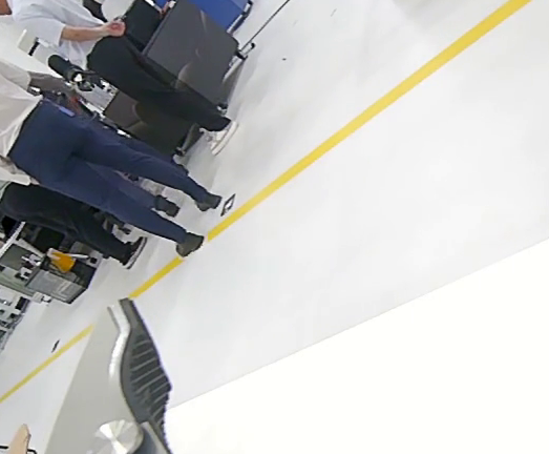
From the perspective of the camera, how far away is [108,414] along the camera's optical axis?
0.102m

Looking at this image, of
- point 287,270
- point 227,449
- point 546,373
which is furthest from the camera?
point 287,270

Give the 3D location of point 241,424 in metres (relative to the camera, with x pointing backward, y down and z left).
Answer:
(-0.593, 0.227, 0.039)

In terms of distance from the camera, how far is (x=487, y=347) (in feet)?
1.137

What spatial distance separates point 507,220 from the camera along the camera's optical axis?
1.210 metres

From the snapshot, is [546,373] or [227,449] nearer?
[546,373]

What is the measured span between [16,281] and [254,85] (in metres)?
2.299

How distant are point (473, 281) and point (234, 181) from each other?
275.8 centimetres

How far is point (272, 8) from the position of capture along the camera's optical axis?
4221mm

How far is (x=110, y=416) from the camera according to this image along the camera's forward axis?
0.101 m

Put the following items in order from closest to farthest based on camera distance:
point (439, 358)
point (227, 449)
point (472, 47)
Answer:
point (439, 358), point (227, 449), point (472, 47)

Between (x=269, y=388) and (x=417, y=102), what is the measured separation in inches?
62.00

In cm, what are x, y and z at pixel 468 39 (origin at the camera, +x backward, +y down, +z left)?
(-182.5, -71.9, -71.3)

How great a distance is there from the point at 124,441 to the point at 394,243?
154.5 cm

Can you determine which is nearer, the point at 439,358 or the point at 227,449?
the point at 439,358

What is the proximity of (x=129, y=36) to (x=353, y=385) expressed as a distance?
3329 mm

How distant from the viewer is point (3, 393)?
472.7 cm

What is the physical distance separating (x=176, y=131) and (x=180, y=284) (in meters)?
1.160

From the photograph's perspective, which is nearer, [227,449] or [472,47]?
[227,449]

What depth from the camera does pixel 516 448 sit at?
0.288m

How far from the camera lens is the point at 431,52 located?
2001mm

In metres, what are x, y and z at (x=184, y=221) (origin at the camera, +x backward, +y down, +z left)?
(-3.406, -0.030, 0.544)

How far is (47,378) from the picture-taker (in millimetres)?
3862
